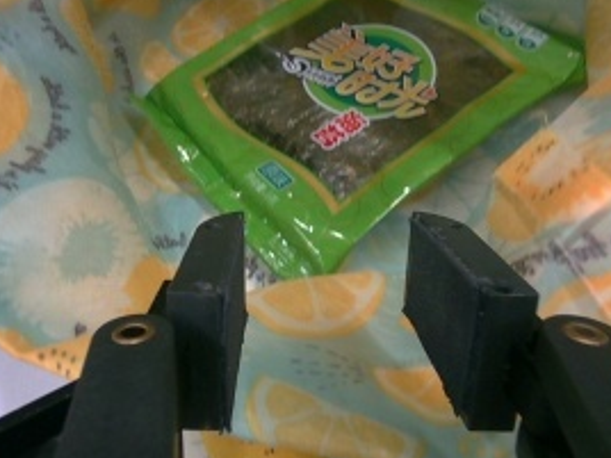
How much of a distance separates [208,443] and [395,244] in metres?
0.083

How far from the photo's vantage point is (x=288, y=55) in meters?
0.196

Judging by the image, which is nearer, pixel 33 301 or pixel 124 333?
pixel 124 333

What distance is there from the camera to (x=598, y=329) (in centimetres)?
7.0

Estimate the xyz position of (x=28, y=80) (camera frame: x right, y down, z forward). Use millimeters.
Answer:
(-82, -44, 142)

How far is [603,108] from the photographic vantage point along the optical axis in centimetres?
12.2

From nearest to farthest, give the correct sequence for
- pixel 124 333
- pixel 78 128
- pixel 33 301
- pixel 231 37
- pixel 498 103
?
pixel 124 333, pixel 33 301, pixel 78 128, pixel 498 103, pixel 231 37

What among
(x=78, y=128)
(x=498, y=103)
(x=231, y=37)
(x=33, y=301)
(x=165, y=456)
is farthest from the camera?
(x=231, y=37)

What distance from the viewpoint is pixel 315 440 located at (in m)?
0.111

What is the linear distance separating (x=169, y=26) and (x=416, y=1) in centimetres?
11.2

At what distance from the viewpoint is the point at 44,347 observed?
96 millimetres

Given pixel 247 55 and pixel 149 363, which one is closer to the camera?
pixel 149 363

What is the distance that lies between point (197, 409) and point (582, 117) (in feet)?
0.360

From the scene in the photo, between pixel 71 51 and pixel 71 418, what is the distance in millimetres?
152

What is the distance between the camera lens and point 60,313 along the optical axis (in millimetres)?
107

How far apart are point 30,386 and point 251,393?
0.088 meters

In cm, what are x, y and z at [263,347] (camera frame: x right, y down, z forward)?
(-0.9, 2.6, 11.0)

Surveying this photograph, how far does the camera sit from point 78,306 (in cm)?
11.6

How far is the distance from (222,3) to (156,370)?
21.1cm

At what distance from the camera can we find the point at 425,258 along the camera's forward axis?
0.299 ft

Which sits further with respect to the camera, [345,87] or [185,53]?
[185,53]

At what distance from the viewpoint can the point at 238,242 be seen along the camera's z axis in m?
0.090

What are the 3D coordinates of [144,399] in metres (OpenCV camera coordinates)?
(-0.018, 0.019, 0.055)
